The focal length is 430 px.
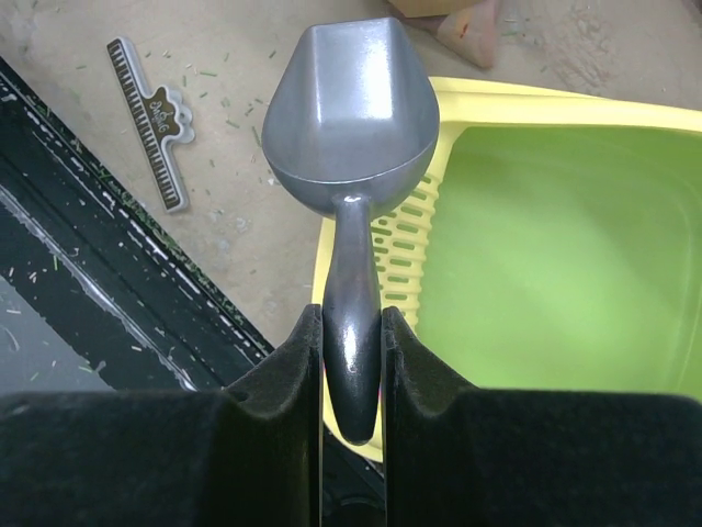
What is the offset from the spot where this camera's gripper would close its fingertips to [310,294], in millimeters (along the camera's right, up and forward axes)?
(-41, -7, 233)

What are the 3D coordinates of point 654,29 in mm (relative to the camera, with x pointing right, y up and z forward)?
(274, 222, 393)

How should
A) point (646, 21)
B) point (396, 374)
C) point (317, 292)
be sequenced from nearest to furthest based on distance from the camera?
1. point (396, 374)
2. point (317, 292)
3. point (646, 21)

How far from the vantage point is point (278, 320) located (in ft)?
1.252

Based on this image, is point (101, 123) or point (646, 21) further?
point (646, 21)

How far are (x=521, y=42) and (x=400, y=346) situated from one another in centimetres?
38.5

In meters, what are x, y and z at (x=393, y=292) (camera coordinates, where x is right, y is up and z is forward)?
(0.024, -0.016, 0.300)

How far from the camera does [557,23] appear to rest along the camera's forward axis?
0.387 m

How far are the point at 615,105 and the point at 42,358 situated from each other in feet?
1.539

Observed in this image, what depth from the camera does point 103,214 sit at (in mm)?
364

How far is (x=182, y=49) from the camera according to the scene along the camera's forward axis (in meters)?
0.365

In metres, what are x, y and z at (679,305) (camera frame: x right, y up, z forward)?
(0.301, -0.034, 0.398)

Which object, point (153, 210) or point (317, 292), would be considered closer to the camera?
point (317, 292)

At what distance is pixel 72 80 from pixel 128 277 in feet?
0.565

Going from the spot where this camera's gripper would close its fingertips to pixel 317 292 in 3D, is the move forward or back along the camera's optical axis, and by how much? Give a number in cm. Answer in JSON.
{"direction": "forward", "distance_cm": 14.6}

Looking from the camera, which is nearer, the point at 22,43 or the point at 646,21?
the point at 22,43

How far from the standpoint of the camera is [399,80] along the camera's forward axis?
0.173 m

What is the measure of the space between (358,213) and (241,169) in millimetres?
238

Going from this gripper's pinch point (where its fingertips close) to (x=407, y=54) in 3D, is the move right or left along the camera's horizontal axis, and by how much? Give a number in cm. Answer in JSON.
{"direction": "right", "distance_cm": 2.1}

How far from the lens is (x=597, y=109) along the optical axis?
0.851 ft

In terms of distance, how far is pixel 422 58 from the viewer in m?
0.379

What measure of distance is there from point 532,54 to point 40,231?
1.497 feet

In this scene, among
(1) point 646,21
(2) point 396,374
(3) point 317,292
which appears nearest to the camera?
(2) point 396,374

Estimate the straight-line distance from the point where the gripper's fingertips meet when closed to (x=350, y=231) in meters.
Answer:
0.032

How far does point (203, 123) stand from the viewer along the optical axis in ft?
1.211

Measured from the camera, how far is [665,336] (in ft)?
1.314

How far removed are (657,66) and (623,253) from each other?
0.176m
